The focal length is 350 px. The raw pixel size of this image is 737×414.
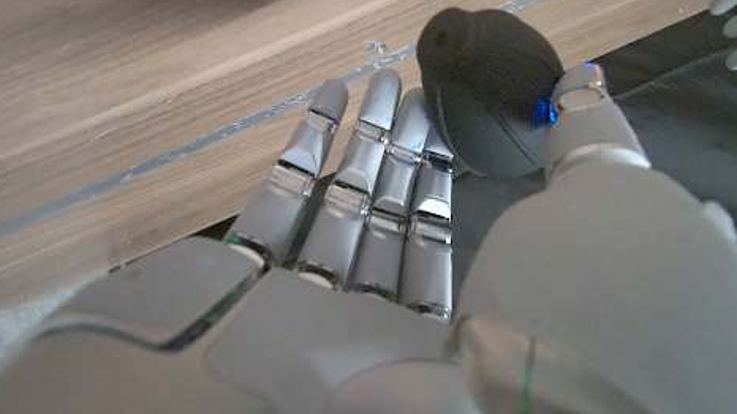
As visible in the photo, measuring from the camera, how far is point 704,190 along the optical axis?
527 millimetres

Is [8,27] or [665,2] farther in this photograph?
[665,2]

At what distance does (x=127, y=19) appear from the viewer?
205 mm

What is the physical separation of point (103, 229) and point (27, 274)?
129 millimetres

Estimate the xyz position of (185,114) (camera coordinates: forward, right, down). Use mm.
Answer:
(302, -145, -69)

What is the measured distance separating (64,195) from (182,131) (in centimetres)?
12.6

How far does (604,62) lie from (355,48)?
512 millimetres

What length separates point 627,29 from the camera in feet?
1.644

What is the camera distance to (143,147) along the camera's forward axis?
32.3 cm

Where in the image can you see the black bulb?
[481,94]

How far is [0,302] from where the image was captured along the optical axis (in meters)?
0.549

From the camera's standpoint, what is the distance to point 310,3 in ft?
0.783

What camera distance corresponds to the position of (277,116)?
0.355 metres

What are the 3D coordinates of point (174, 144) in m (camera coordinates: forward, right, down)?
(0.337, -0.171, -0.052)

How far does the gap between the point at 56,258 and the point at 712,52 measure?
3.351 feet

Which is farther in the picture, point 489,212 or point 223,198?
point 489,212

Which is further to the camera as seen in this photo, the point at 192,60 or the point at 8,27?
the point at 192,60

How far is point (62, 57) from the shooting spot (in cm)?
21.3
